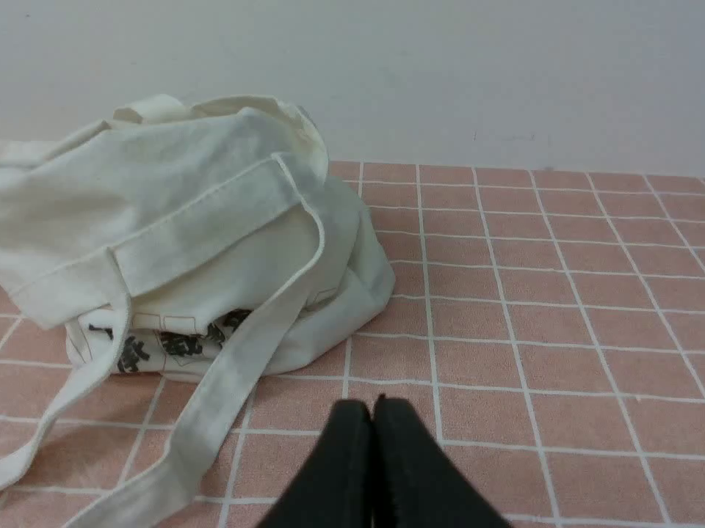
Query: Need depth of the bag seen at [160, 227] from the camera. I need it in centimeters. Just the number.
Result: 28.1
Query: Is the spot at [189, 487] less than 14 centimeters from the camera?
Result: No
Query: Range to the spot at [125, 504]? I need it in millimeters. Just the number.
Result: 267
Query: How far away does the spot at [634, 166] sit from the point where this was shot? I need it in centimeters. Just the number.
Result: 55.0
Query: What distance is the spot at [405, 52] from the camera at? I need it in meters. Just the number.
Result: 0.504
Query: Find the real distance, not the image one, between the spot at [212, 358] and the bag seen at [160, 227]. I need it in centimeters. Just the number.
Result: 6.8
